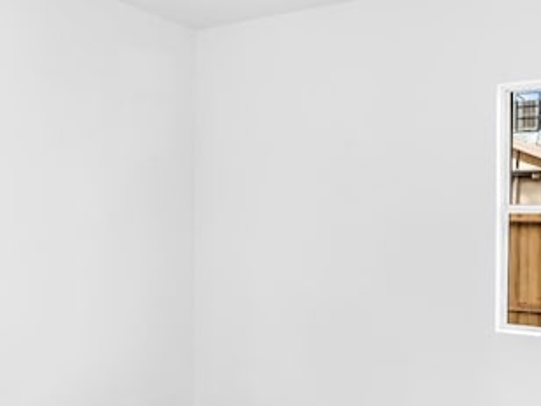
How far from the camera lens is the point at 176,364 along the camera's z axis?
4.18m

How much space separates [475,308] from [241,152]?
1.80m

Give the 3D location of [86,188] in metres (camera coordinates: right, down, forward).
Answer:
(-1.01, -0.08, 3.66)

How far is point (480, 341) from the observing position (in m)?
3.13

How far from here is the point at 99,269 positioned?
3728 millimetres

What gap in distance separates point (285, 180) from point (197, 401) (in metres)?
1.65

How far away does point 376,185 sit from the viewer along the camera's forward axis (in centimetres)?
352

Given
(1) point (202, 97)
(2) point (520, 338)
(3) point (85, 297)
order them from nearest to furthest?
(2) point (520, 338) → (3) point (85, 297) → (1) point (202, 97)

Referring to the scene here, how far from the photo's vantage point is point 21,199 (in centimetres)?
335

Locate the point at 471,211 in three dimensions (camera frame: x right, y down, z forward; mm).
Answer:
(1053, 45, 3176)

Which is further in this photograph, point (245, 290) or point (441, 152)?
point (245, 290)

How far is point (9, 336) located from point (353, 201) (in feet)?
6.32

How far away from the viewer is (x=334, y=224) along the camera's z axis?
12.1 ft

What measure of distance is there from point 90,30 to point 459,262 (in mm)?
2409

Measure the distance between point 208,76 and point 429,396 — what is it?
2.48 metres

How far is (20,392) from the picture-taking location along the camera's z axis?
3308mm

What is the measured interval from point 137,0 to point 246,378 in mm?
2405

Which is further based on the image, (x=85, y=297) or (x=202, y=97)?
(x=202, y=97)

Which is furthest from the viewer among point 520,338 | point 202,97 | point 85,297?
point 202,97

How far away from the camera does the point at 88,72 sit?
3.66 meters

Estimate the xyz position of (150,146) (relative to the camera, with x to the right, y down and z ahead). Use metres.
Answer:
(-0.74, -0.35, 4.03)

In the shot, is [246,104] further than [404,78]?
Yes

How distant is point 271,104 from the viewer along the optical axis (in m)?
3.99
